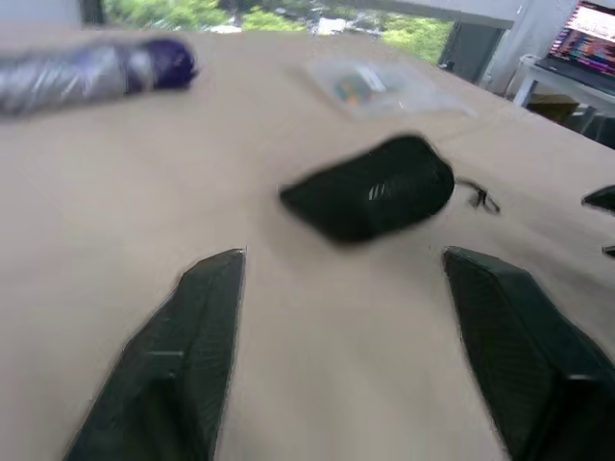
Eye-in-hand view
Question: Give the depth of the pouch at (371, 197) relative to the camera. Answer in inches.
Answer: 9 inches

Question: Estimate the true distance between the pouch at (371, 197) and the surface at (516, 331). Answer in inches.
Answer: 7 inches

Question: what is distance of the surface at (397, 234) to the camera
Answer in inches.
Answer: 11 inches

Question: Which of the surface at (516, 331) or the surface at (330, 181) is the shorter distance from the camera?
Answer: the surface at (516, 331)

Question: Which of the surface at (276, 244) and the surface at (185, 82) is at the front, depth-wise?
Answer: the surface at (276, 244)

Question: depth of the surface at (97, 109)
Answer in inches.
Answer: 12 inches

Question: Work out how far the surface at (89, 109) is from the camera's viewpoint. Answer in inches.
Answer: 12 inches

